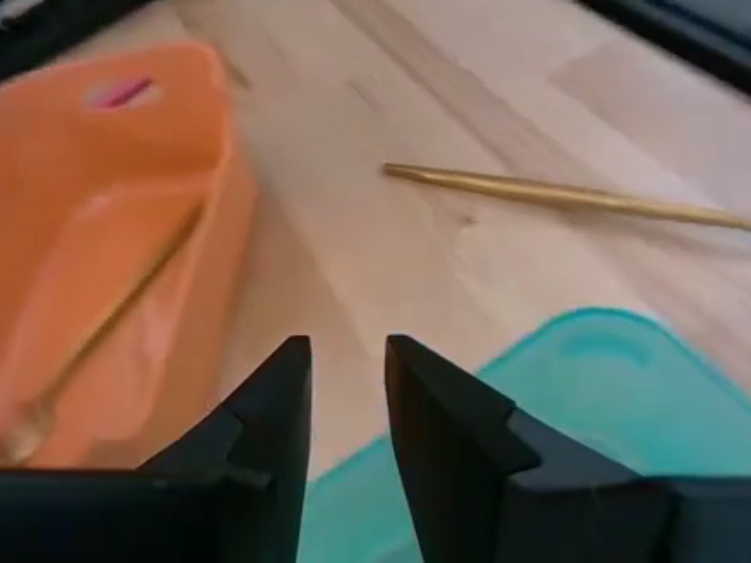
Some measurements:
- What is the projected distance from the fingertips to the teal bin at [603, 375] along the approach direction?
- 5.9 cm
- For this frame, decide whether the end effector is aligned with the teal bin at [603, 375] to within 4 cm.
- no
- Measure the sideways offset of the orange bin at [59, 192] from the jaws.
- 14.1 cm left
- remaining gripper advance to the orange bin at [59, 192]?
- 20.3 cm
